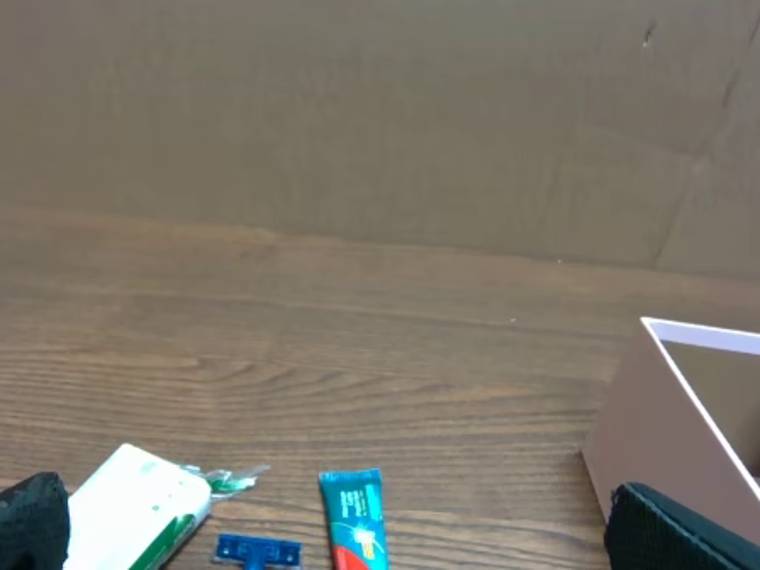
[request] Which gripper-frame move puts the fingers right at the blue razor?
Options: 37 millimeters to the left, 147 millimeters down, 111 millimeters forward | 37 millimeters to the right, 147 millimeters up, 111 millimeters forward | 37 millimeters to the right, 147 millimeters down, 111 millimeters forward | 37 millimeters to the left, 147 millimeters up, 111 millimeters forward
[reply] 37 millimeters to the left, 147 millimeters down, 111 millimeters forward
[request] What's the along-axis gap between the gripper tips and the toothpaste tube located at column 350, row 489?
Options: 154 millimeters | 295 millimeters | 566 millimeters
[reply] 154 millimeters
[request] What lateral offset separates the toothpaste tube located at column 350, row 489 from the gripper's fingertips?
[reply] 4 millimeters to the right
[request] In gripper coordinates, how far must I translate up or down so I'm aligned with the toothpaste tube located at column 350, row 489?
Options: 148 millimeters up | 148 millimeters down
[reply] 148 millimeters down
